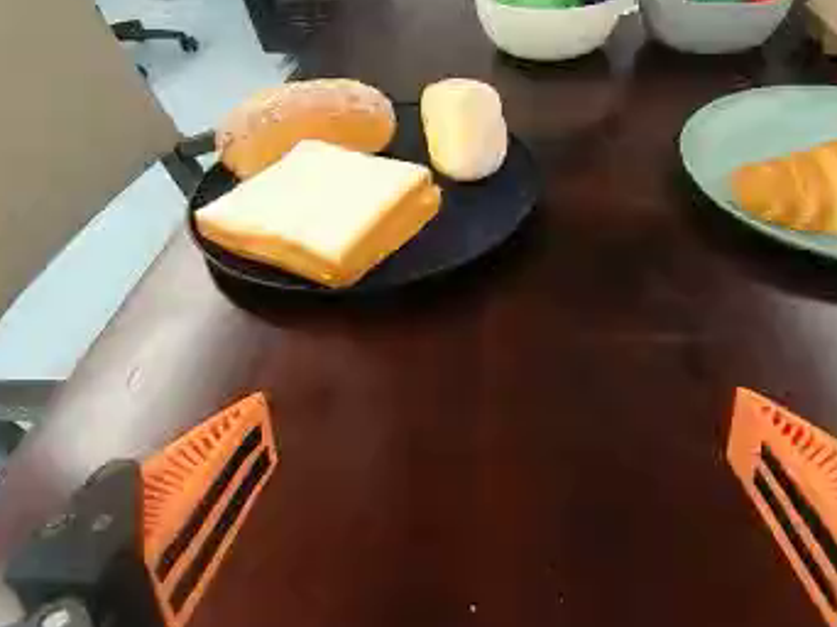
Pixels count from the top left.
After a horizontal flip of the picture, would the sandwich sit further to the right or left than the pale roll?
right
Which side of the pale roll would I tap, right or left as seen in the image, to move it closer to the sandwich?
right
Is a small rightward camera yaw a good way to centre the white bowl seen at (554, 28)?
yes
